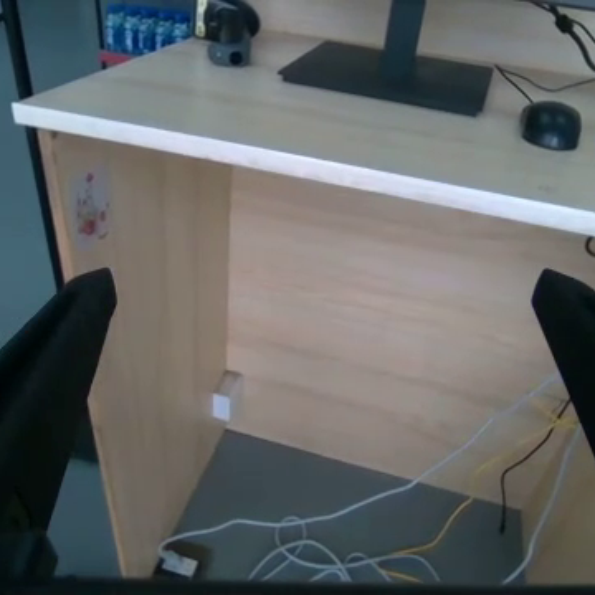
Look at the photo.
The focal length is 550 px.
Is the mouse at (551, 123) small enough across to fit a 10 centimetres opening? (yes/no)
Yes.
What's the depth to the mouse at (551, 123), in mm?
508 millimetres.
